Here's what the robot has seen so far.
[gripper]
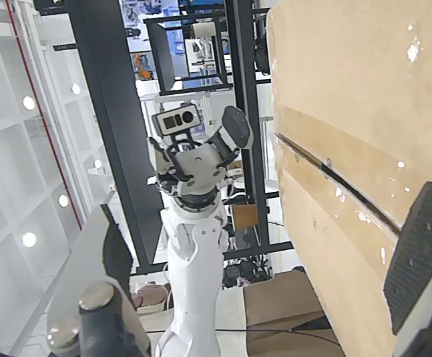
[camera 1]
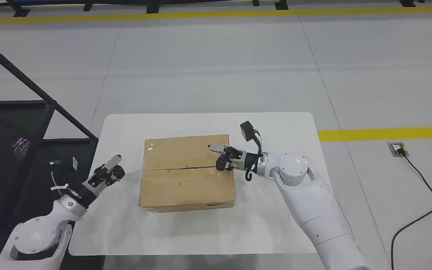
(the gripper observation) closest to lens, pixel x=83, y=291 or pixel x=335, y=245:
pixel x=83, y=291
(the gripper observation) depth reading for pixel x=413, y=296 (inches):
3
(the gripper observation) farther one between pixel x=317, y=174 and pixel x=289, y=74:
pixel x=289, y=74
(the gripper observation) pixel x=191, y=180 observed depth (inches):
18
